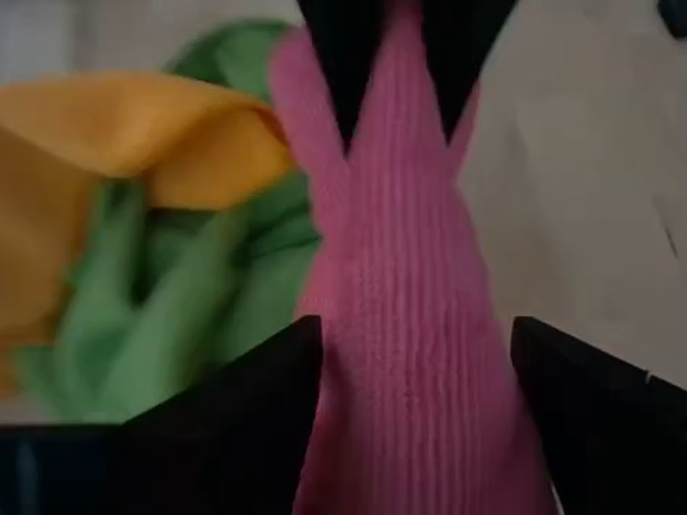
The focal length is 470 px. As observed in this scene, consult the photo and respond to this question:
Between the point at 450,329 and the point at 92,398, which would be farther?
the point at 92,398

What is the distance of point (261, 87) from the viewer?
0.22 m

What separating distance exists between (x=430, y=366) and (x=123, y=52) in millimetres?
284

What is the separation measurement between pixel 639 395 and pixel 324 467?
5.9 cm

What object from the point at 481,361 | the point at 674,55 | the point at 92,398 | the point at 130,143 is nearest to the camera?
the point at 481,361

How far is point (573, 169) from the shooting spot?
20.8 cm

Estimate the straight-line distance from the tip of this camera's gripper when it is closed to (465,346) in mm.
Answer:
21

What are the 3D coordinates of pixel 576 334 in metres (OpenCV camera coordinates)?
(0.096, 0.032, 0.183)

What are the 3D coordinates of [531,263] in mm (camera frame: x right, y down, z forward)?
(82, 3, 196)

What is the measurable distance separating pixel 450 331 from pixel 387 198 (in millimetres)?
31

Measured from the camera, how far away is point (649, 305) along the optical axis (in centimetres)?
18.1

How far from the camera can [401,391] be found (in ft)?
0.28

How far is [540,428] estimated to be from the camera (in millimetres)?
89

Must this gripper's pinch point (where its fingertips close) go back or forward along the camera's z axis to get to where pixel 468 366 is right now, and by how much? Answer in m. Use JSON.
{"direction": "back", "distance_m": 0.021}

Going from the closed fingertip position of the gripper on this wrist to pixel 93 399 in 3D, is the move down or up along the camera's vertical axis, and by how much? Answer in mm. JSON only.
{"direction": "down", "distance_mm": 36}

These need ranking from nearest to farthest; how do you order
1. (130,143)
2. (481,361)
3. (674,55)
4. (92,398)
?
1. (481,361)
2. (130,143)
3. (92,398)
4. (674,55)

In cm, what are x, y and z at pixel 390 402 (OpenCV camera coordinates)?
(0.9, 2.7, 8.6)

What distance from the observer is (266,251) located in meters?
0.20

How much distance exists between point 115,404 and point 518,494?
0.15 meters

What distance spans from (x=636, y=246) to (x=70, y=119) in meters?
0.22

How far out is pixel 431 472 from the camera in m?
0.08

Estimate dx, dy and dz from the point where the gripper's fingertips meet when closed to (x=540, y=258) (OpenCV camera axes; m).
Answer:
(0.067, -0.020, 0.088)

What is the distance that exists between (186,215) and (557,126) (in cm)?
17.7

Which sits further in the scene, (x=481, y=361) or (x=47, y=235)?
(x=47, y=235)

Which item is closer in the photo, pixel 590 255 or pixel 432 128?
pixel 432 128

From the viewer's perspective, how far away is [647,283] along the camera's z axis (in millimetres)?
184

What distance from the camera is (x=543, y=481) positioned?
0.09m
